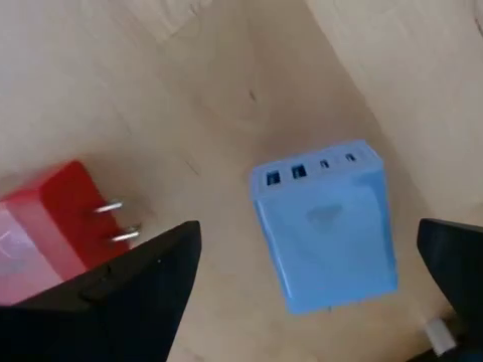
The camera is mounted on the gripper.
Right or left: which way to slide the gripper toward the red charger at (41,234)?
left
Depth to the red charger at (41,234), please. (in metres) Round it.
about 0.10 metres
Estimate the distance from the camera to the blue charger at (319,190). (in metres) Round it.
about 0.10 metres
